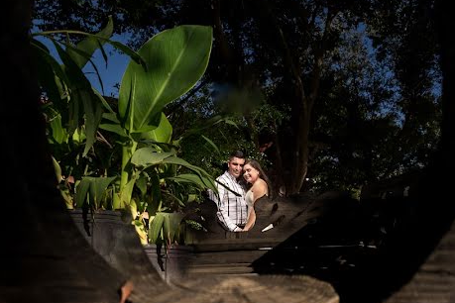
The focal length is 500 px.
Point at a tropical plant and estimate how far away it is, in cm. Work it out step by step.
Location: (128, 129)
Edge pixels: (108, 24), (146, 240)
Size in pixels = √((146 - 108)² + (240 - 24)²) = 219 px
Real size ≈ 131.9 cm
Depth = focal length × real size / size in pixels = 500 × 131.9 / 219 = 301.1 cm
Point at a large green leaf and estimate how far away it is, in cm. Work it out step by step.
Location: (165, 71)
Edge pixels: (125, 117), (205, 26)
Size in pixels = √((205 - 125)² + (117 - 26)²) = 121 px
Real size ≈ 71.9 cm
Depth = focal length × real size / size in pixels = 500 × 71.9 / 121 = 297.1 cm
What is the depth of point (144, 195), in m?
3.220
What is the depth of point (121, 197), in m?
3.029
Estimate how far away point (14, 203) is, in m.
1.038
